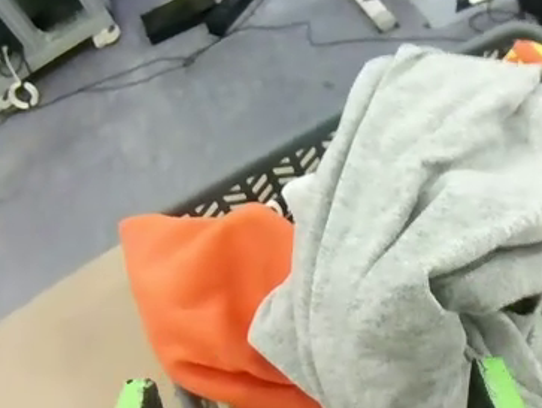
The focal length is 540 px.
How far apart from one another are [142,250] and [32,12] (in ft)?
6.53

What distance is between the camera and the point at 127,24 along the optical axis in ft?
6.64

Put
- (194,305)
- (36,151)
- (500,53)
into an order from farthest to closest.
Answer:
(36,151) → (500,53) → (194,305)

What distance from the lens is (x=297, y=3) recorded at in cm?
182.4

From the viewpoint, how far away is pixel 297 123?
1576 mm

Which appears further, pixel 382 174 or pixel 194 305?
pixel 194 305

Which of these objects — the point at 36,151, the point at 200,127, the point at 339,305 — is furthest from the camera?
the point at 36,151

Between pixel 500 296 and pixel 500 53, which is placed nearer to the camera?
pixel 500 296

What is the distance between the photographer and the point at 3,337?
0.48 metres

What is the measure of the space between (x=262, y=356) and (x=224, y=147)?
53.96 inches

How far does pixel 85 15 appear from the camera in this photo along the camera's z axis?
1858mm

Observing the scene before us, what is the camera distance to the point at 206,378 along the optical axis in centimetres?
26.6

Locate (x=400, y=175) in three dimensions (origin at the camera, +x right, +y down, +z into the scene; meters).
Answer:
(0.045, -0.010, 0.185)

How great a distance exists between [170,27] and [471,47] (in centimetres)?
170.8

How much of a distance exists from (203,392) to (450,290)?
169mm

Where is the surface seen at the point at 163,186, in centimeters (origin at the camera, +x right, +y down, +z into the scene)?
(-32.0, -5.5, 160.3)

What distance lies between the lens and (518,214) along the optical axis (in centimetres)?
13.4

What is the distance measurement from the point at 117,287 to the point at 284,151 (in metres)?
0.22

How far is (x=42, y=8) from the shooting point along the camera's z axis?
1904mm

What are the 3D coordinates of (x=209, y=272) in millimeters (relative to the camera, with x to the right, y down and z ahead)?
(-31, 34, 274)

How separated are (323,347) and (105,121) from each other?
1755 millimetres

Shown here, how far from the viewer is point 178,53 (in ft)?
6.10

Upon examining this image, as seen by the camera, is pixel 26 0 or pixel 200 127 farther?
pixel 26 0
